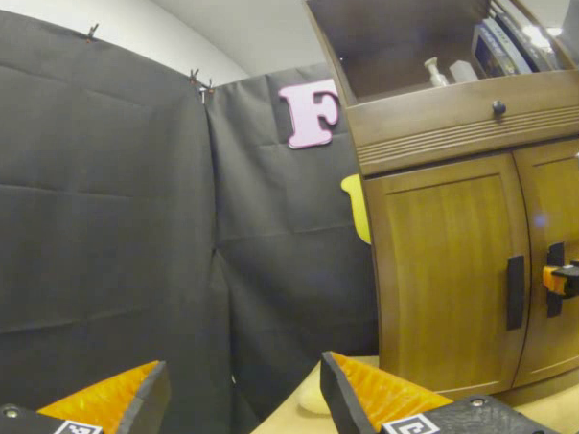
Prompt: I'd like the distance from the camera to the black cloth wall @ <10, 204>. Answer in a sentence. If it isn't there, say none.
Response: I'd estimate 64.8 cm.

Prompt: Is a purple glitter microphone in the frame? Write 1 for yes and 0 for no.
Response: 0

